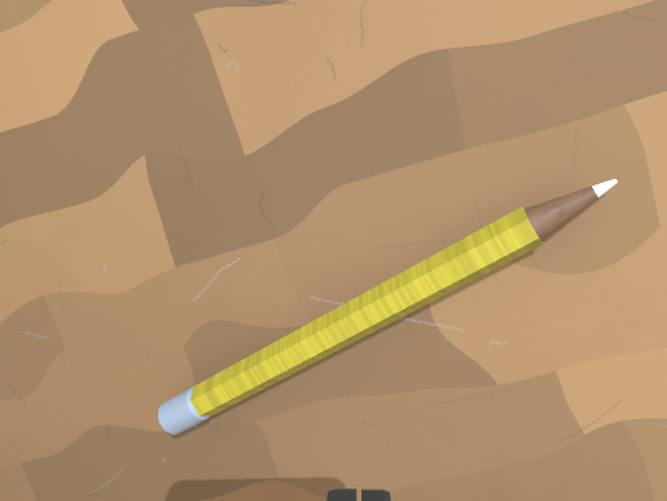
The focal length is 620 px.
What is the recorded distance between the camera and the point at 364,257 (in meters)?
0.131

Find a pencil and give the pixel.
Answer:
(378,307)

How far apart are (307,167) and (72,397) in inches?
3.55

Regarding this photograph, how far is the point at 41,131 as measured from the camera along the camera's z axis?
14.8 cm

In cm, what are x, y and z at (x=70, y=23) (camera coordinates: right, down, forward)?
(-5.7, -4.9, 13.9)

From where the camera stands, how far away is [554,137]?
11.4cm

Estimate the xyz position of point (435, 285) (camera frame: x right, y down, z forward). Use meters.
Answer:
(0.020, 0.007, 0.119)

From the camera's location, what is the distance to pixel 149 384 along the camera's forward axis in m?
0.156

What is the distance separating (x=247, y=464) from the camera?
152mm

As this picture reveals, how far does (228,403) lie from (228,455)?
0.020 meters

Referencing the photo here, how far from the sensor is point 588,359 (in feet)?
0.398

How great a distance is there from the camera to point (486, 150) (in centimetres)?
11.8

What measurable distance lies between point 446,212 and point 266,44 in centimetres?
5.0

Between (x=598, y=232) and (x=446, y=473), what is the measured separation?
0.063m

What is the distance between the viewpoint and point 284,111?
129 millimetres
